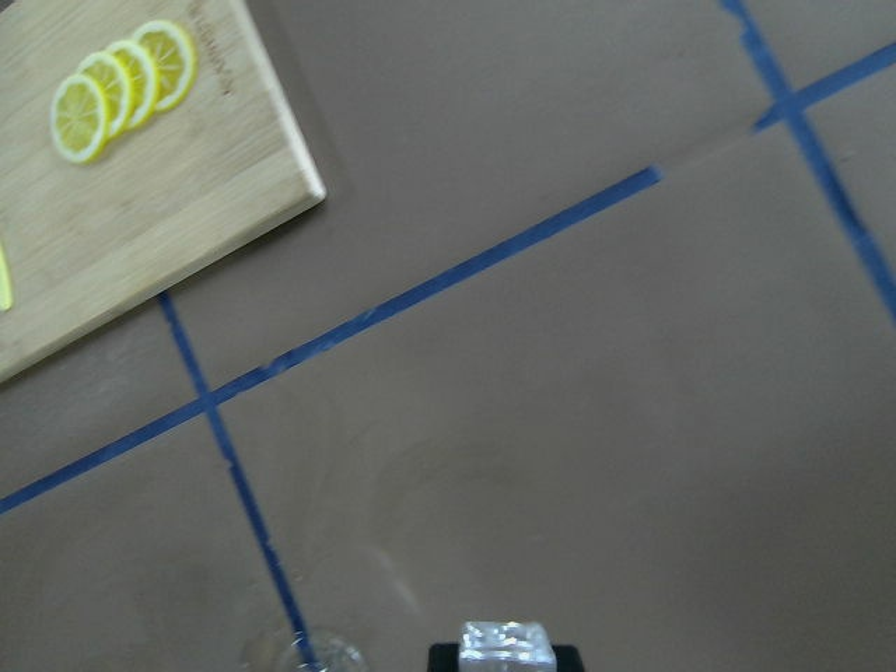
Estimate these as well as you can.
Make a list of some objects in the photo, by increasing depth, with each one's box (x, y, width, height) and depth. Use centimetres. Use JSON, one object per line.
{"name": "lemon slice", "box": [133, 20, 64, 91], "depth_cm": 42.2}
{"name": "lemon slice", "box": [106, 39, 54, 90], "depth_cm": 42.5}
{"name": "lemon slice", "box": [77, 52, 57, 85], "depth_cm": 42.8}
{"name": "wooden cutting board", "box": [0, 0, 325, 381], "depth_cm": 42.9}
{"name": "lemon slice", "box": [50, 74, 59, 90], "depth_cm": 44.3}
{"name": "yellow object", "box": [0, 245, 13, 66], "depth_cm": 47.0}

